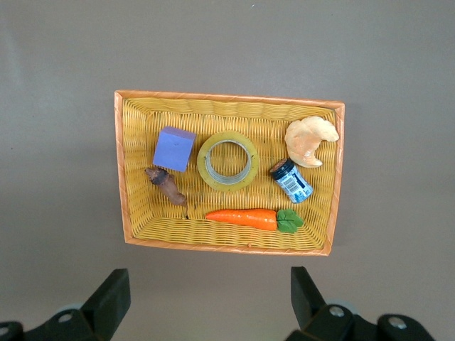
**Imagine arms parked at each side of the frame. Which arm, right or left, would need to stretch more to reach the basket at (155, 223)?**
Right

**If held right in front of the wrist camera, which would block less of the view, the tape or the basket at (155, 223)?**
The tape

